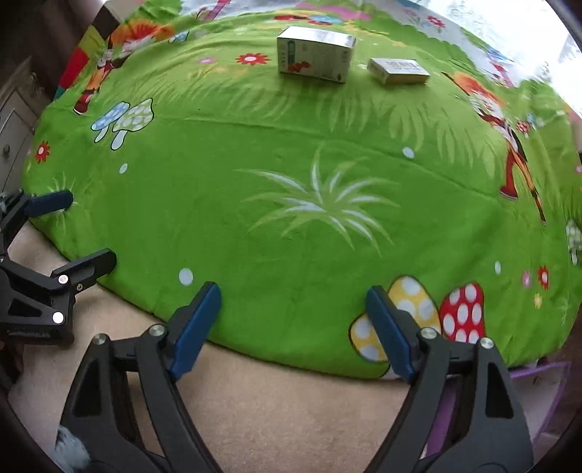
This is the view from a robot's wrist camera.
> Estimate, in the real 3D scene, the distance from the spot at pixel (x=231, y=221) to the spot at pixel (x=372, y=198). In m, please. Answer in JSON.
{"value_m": 0.089}
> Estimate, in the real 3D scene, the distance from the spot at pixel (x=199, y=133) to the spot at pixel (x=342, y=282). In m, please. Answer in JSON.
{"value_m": 0.148}
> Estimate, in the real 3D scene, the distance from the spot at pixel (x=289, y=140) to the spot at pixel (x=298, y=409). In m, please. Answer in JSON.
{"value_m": 0.168}
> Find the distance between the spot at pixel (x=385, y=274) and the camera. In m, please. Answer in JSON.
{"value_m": 0.122}
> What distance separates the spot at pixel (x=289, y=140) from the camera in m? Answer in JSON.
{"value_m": 0.150}
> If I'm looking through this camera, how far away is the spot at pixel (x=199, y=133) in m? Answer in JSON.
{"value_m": 0.153}
